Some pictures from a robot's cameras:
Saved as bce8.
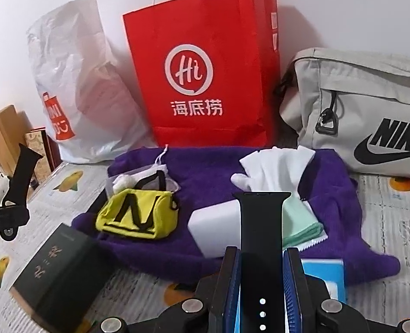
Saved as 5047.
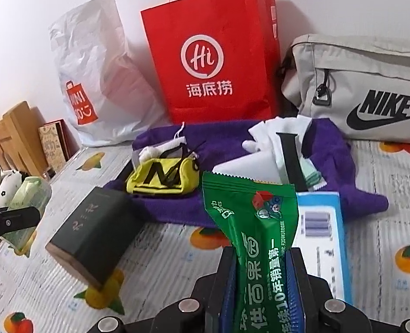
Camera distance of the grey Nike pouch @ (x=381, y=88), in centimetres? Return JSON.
{"result_cm": 34.2}
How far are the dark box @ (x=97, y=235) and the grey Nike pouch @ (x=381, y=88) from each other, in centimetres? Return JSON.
{"result_cm": 45.9}
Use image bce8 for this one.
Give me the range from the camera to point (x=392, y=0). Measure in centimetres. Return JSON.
{"result_cm": 30.2}
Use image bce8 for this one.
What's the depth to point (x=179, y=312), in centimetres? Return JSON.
{"result_cm": 7.3}
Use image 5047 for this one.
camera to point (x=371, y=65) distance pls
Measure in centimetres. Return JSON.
{"result_cm": 34.4}
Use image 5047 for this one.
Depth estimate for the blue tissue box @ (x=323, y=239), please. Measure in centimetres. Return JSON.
{"result_cm": 20.9}
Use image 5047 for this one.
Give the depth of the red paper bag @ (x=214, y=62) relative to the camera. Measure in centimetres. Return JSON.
{"result_cm": 45.4}
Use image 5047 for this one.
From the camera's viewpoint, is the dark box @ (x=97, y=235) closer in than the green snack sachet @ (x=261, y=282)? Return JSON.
{"result": false}
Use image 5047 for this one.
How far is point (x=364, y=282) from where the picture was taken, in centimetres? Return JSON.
{"result_cm": 21.4}
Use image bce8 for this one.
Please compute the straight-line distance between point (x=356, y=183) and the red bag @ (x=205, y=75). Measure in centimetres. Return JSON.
{"result_cm": 27.6}
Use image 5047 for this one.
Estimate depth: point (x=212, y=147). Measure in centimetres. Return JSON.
{"result_cm": 48.1}
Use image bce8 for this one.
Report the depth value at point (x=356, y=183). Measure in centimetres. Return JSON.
{"result_cm": 33.3}
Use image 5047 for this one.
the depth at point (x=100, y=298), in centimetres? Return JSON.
{"result_cm": 28.5}
